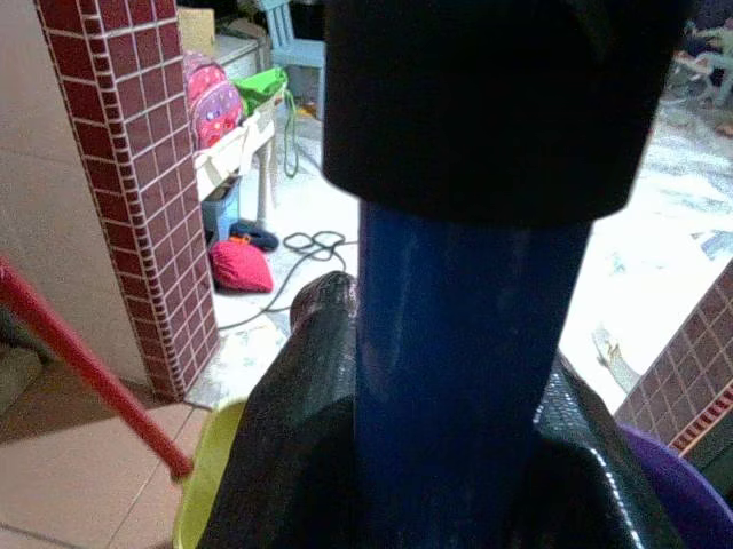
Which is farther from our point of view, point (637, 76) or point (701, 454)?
point (701, 454)

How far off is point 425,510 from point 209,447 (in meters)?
0.612

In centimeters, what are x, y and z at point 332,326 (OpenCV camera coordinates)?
(-0.5, 0.9, 7.3)

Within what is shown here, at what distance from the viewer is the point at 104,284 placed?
80.1 cm

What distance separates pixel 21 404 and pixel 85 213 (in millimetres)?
473

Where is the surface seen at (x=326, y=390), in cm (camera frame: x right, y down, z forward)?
(-0.5, 1.6, 6.0)

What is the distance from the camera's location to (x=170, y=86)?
0.690 metres

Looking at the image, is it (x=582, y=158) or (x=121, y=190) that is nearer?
(x=582, y=158)

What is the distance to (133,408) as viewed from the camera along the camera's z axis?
0.492 metres

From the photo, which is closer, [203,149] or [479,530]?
[479,530]

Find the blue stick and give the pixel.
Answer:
(457, 376)

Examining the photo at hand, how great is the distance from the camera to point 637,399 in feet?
2.863

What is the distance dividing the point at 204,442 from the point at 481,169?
0.633 metres

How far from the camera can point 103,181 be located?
659 mm

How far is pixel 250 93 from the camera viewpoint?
43.30 inches

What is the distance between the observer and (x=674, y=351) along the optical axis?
79.6cm

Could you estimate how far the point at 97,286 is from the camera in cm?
81.3

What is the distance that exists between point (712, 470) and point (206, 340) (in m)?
0.931
